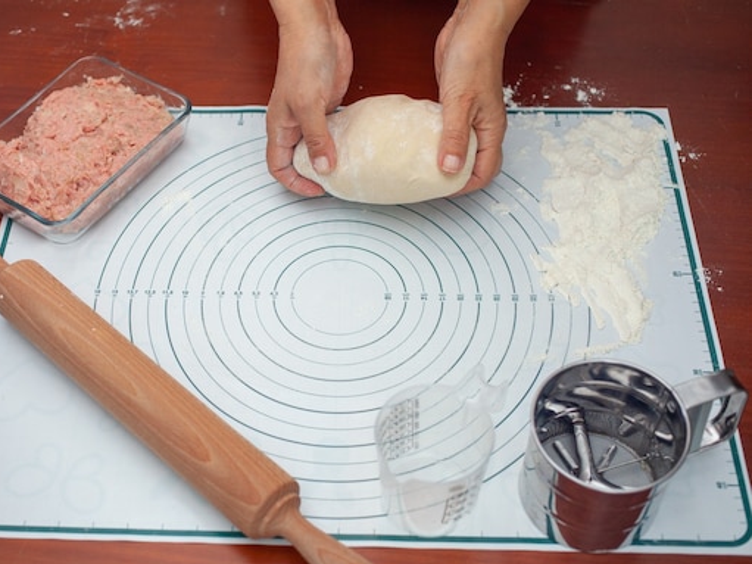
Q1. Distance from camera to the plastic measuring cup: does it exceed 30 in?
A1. Yes

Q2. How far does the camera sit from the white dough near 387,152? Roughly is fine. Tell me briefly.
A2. 41 in or so.

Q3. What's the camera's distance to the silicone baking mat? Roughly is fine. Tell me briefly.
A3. 41 in from the camera.

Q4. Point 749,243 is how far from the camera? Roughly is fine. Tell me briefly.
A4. Point 749,243 sits about 43 in away.

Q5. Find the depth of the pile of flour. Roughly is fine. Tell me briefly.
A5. It's roughly 43 in from the lens.

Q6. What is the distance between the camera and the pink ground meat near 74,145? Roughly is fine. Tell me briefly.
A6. Approximately 44 in.

